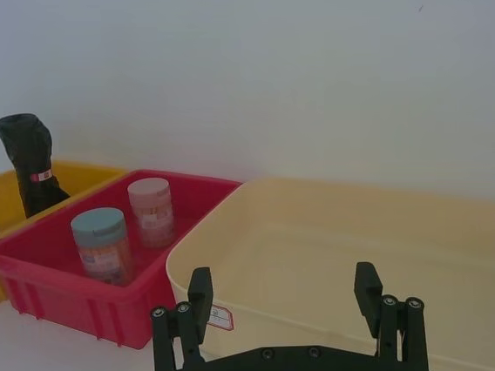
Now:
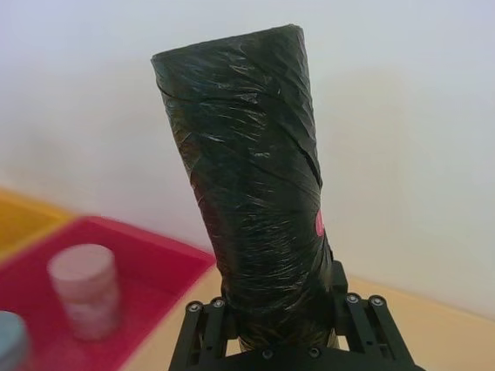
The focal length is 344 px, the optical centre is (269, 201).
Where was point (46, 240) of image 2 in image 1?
[115, 182]
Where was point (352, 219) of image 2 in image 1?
[338, 134]
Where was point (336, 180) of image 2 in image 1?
[324, 106]
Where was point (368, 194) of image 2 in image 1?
[347, 112]
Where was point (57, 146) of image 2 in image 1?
[114, 118]
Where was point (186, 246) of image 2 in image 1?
[219, 180]
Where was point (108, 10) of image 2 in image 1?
[155, 9]
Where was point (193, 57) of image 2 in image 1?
moved
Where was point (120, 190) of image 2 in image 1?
[165, 145]
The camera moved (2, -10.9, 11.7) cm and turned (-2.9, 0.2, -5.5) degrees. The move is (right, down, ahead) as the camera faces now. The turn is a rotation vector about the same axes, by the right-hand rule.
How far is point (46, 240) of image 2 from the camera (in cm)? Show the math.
Match in image 1: (115, 182)
Lens distortion: small
Corrected for the turn = (115, 182) rotated by (2.9, -0.2, 5.5) degrees = (116, 150)
Parallax in y = 150 - 240 = -90 px
Pixels from centre = 150 - 201 = -51 px
Depth = (focal length × move down - pixels from centre × move ahead) / parallax = (344 × (-10.9) - (-51) × 11.7) / (-90) = (-3749.6 - (-596.7)) / (-90) = -3152.9 / (-90) = 35.0 cm
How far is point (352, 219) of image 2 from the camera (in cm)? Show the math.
Match in image 1: (338, 134)
Lens distortion: small
Corrected for the turn = (338, 134) rotated by (2.9, -0.2, 5.5) degrees = (344, 123)
Parallax in y = 123 - 219 = -96 px
Pixels from centre = 123 - 201 = -78 px
Depth = (focal length × move down - pixels from centre × move ahead) / parallax = (344 × (-10.9) - (-78) × 11.7) / (-96) = (-3749.6 - (-912.6)) / (-96) = -2837 / (-96) = 29.6 cm
